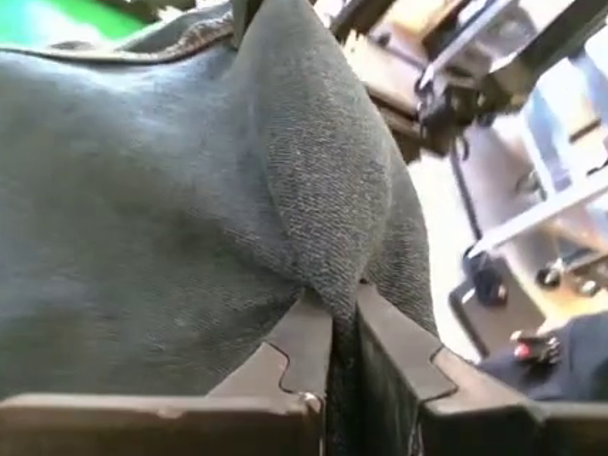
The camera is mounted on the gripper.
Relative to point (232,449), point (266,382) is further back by 2.7 centimeters.
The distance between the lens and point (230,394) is 5.8 centimeters.
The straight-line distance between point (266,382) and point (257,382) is 0.1 centimeters.
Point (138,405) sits 3.5 centimeters from the camera.
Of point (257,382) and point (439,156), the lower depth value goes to point (257,382).
